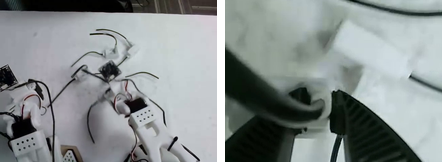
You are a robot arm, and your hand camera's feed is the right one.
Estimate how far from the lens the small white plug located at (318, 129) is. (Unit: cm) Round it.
13

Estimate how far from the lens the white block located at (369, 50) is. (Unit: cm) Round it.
17

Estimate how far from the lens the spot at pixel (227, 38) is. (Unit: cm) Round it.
19

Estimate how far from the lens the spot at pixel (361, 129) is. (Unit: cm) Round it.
11

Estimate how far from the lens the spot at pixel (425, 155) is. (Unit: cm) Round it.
20

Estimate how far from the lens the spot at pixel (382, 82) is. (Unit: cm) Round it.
20

